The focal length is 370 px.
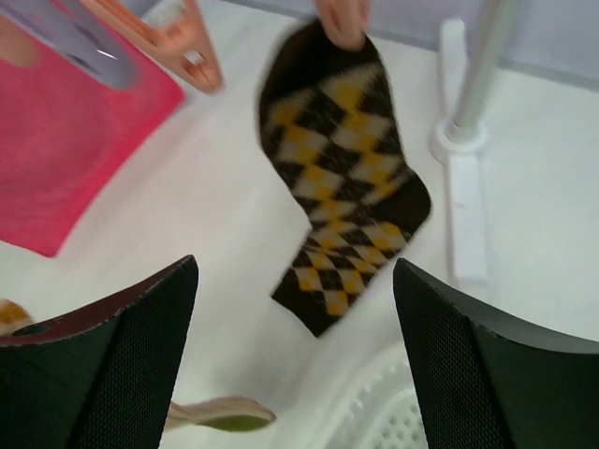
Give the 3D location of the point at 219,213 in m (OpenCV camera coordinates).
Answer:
(-0.097, -0.012, 0.436)

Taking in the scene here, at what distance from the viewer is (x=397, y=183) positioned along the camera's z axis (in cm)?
23.7

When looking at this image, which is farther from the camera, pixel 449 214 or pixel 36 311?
pixel 36 311

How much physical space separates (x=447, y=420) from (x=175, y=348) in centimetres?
8.7

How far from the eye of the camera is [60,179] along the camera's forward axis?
458mm

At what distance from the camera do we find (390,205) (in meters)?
0.254

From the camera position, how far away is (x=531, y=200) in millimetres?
374

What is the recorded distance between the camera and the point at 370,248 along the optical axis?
11.59 inches

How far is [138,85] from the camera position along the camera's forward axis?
47.1 cm

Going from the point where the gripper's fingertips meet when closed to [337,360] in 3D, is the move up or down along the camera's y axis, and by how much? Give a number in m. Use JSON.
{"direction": "down", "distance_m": 0.109}

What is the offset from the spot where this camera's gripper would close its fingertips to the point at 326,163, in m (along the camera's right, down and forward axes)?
(0.017, -0.052, 0.058)

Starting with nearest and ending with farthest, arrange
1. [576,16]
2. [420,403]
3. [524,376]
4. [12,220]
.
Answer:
[524,376]
[420,403]
[576,16]
[12,220]

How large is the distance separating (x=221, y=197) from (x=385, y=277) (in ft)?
0.706

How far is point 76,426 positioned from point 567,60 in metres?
0.564

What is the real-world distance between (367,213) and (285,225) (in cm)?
16.7

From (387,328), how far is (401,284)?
223 millimetres

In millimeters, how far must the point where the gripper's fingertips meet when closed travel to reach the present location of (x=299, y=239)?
253

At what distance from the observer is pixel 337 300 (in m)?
0.346

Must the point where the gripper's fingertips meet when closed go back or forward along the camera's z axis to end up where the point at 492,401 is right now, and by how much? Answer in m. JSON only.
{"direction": "back", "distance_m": 0.076}

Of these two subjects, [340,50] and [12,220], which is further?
[12,220]

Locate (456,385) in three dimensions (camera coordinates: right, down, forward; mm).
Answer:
(39, 40, 91)

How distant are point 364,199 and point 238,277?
0.201m

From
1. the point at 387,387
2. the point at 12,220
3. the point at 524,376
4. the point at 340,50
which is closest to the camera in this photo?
the point at 524,376

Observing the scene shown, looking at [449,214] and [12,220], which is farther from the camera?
[12,220]

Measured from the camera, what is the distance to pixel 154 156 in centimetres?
49.6

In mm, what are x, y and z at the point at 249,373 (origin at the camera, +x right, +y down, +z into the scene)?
(-49, 143, 350)

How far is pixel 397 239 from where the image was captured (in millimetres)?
281
